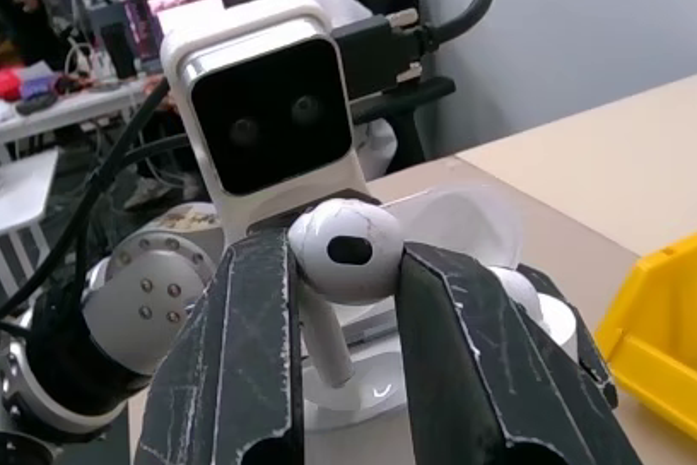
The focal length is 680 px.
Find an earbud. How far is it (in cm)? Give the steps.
Position in the image: (347, 240)
Endpoints: (346, 200), (346, 303)
Size in pixels = 303 − 200 = 103 px
True size ≈ 1.5 cm
Distance from the camera = focal length × true size / size in pixels = 680 × 1.5 / 103 = 9.9 cm
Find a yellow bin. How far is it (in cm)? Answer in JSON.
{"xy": [682, 329], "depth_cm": 36.8}
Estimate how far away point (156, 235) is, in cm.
26.6
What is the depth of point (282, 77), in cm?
16.5
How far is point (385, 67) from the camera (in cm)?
18.6
